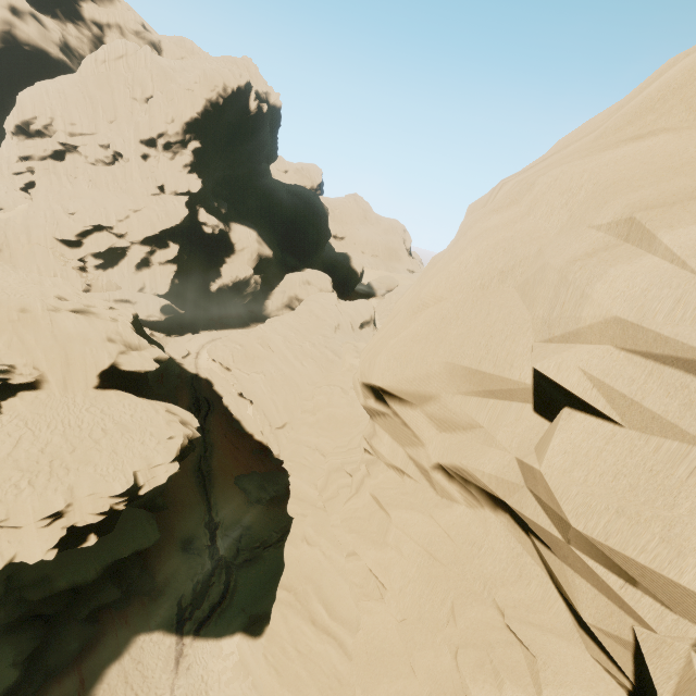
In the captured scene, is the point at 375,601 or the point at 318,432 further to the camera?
the point at 318,432

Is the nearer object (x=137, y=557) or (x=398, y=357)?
(x=398, y=357)

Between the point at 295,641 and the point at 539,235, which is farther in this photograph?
the point at 295,641

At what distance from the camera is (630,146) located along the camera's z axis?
443 centimetres

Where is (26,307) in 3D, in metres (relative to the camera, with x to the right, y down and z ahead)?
(-21.80, -2.77, 23.61)

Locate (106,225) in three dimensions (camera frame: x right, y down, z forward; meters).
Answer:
(-37.42, -18.92, 53.81)

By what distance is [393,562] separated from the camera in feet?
25.4

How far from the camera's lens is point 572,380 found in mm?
3641

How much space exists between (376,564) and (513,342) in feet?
21.1

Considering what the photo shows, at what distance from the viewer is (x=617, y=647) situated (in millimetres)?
3596

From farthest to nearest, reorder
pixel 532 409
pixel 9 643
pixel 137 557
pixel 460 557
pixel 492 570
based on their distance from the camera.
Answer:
pixel 137 557 > pixel 9 643 > pixel 460 557 > pixel 492 570 > pixel 532 409

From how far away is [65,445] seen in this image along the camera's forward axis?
61.0 ft

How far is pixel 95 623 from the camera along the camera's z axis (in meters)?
24.7

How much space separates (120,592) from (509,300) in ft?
113

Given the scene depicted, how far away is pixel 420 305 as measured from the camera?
651cm

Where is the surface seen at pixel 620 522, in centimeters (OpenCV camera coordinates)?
(239, 153, 305)

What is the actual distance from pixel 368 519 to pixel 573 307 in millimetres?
7472

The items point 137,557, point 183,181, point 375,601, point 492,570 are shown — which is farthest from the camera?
point 183,181

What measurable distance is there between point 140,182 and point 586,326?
72.6m

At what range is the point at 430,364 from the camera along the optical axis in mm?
5719

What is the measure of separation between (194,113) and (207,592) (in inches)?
2603

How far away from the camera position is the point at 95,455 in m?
18.4

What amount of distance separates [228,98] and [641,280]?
74.2 meters
